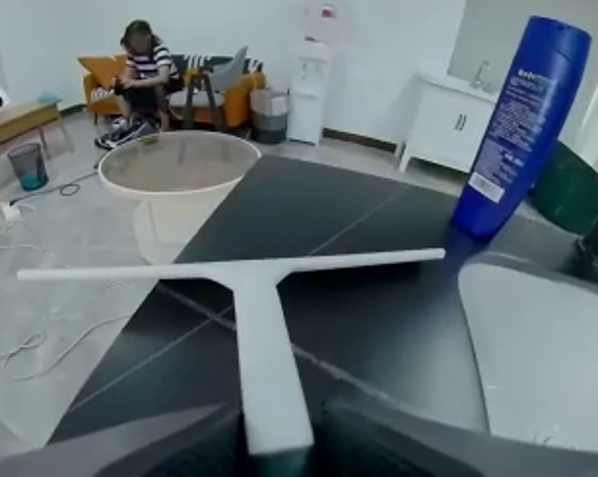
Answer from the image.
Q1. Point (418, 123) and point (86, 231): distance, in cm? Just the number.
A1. 229.6

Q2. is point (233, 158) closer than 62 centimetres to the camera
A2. No.

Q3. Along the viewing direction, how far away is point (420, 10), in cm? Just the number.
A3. 199.9

